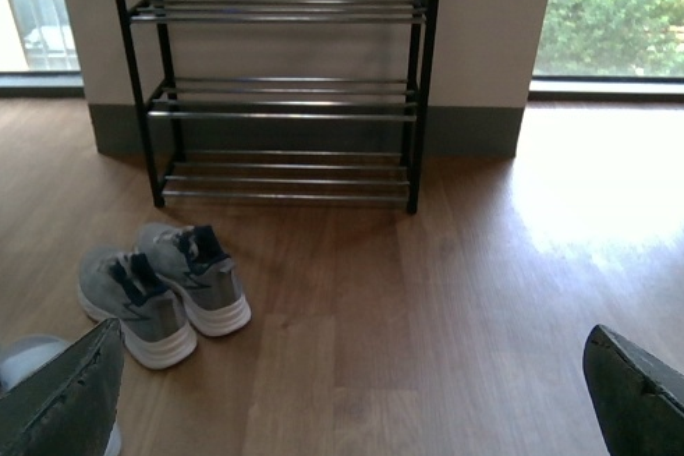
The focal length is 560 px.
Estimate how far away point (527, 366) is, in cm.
75.0
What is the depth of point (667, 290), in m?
0.873
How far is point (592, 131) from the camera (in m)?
1.387
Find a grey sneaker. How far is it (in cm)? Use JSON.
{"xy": [187, 257], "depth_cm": 78.0}
